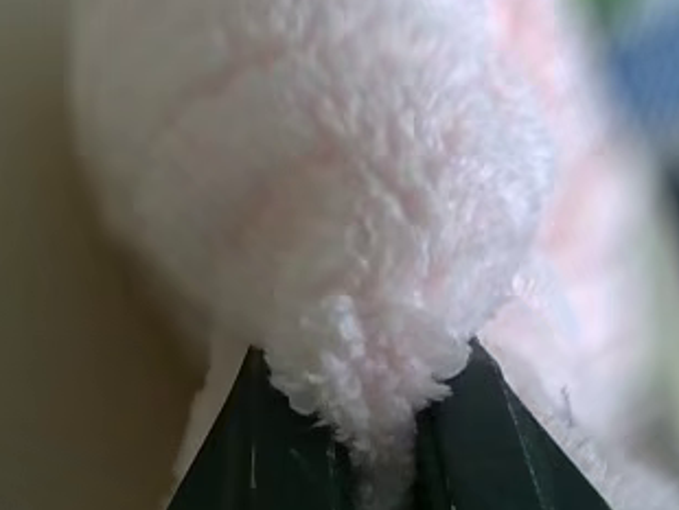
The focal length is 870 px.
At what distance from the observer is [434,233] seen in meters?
0.07

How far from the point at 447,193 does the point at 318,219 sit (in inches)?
0.43

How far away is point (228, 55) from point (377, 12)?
0.01 meters

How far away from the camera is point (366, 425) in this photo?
6.9 cm

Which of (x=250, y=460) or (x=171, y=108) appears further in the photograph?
(x=171, y=108)

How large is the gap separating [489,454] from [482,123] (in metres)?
0.03

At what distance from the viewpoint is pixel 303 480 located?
6.5 centimetres

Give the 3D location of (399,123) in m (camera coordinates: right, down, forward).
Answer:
(0.005, -0.011, 0.076)

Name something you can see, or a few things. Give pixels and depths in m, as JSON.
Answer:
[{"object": "pink towel", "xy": [329, 154], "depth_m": 0.075}]

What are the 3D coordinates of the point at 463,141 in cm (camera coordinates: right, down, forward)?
(1.1, -1.0, 7.6)

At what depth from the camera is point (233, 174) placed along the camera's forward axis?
79mm

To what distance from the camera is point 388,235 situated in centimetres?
7.1

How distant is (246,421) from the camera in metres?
0.07

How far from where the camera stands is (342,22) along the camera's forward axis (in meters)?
0.08

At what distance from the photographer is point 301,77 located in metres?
0.08
